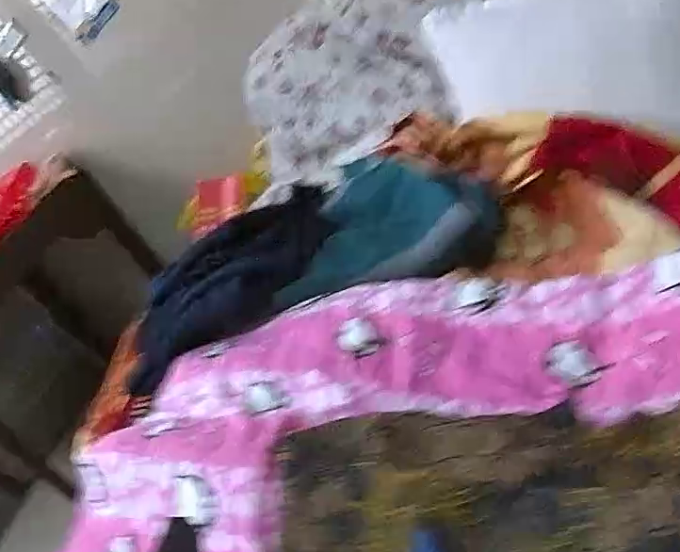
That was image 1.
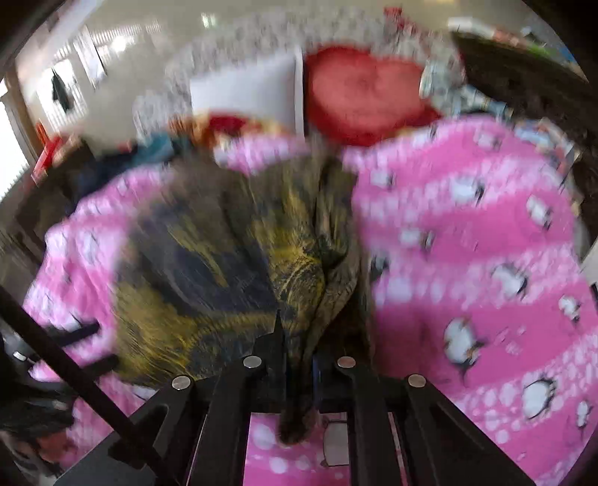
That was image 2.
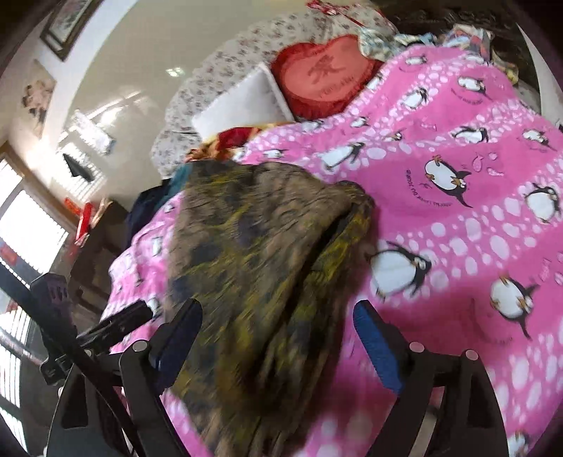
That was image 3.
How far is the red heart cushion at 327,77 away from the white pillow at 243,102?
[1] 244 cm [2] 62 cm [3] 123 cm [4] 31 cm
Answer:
[4] 31 cm
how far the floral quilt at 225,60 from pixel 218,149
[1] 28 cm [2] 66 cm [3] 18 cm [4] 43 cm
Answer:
[4] 43 cm
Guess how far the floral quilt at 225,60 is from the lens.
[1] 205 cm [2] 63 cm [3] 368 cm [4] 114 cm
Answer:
[2] 63 cm
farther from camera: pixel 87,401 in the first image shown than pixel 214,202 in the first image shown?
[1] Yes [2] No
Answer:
[1] Yes
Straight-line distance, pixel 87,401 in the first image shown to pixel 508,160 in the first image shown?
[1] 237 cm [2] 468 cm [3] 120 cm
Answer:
[1] 237 cm
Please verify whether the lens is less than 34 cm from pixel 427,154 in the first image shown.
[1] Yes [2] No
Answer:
[2] No
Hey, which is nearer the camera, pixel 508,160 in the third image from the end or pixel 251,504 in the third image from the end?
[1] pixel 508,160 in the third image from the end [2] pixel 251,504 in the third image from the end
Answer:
[2] pixel 251,504 in the third image from the end
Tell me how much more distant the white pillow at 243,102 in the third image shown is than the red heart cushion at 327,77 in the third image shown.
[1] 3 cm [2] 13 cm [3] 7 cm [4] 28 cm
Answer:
[2] 13 cm
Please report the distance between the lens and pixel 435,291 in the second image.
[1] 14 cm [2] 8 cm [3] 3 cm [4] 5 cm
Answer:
[1] 14 cm
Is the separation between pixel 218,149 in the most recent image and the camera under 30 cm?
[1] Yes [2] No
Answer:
[2] No
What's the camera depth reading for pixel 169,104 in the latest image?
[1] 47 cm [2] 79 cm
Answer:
[2] 79 cm
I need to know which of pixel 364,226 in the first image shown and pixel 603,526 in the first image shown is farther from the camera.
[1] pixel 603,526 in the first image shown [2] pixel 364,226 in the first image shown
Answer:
[2] pixel 364,226 in the first image shown
